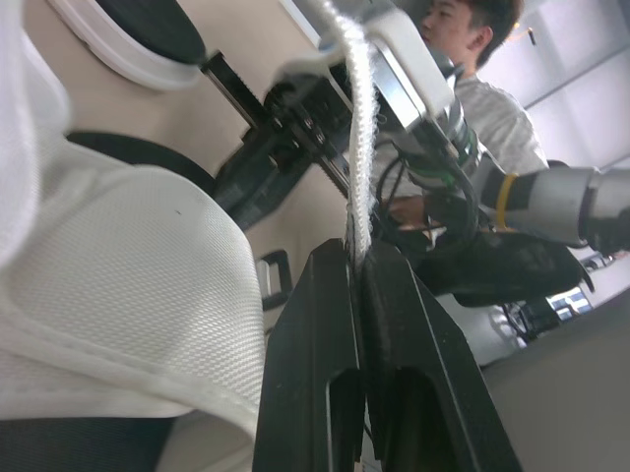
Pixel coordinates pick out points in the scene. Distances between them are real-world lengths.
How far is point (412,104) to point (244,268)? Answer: 9.4 centimeters
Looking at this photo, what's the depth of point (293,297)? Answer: 7.0 centimeters
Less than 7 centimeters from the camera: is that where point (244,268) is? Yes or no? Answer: No
